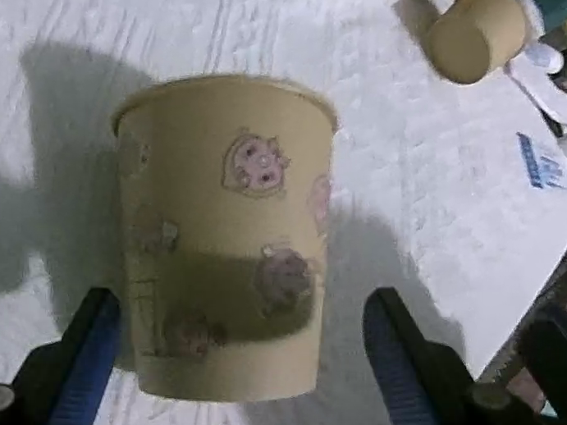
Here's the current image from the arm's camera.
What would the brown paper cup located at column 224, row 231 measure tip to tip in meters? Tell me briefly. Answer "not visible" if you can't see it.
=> It's about 0.083m long.
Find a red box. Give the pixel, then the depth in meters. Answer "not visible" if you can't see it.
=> not visible
